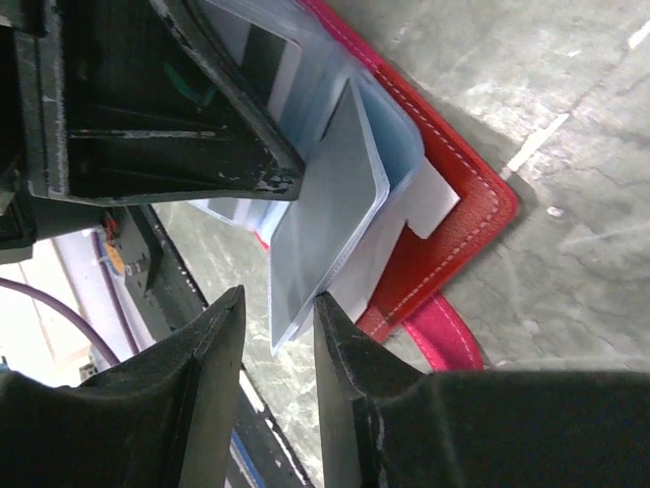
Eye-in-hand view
the spot at pixel 133,44 to the spot at pixel 160,218 dist (cm) = 20.6
the spot at pixel 635,455 depth (cm) = 3.1
the spot at pixel 124,36 camera distance (cm) = 11.1
the spot at pixel 133,44 observed depth (cm) = 11.3
camera range to the spot at pixel 4,21 (cm) = 8.9
depth at the spot at pixel 261,298 (cm) = 22.8
the spot at pixel 492,142 observed depth (cm) = 11.6
the spot at pixel 160,218 depth (from camera) (cm) = 30.5
